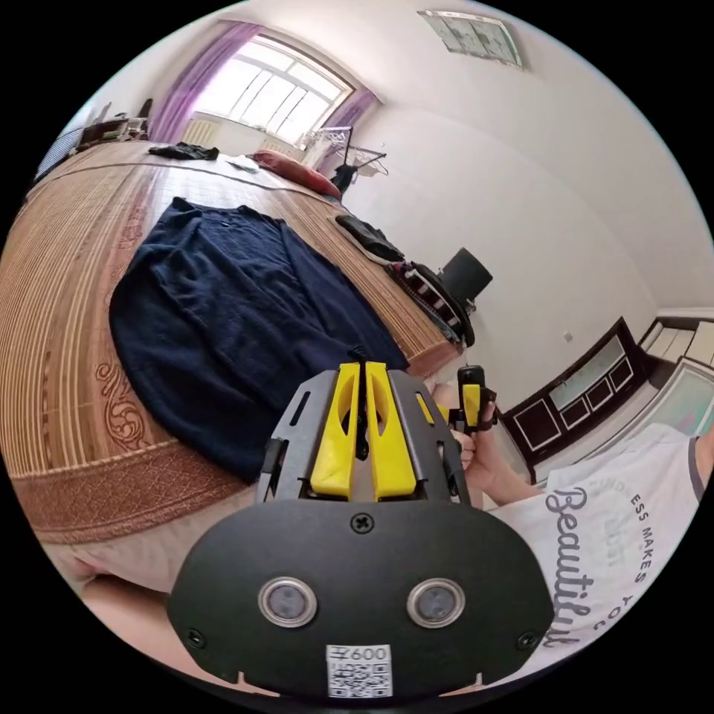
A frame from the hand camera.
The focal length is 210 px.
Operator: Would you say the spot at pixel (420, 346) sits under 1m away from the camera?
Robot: yes
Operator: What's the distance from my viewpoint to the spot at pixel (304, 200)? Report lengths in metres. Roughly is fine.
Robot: 1.01m
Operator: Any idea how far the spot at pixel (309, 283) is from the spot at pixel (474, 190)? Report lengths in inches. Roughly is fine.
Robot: 149in
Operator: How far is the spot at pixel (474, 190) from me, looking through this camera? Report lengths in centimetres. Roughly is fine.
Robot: 241cm
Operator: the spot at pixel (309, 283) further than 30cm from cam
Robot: yes
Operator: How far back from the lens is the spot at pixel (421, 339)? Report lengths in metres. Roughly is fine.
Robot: 0.72m
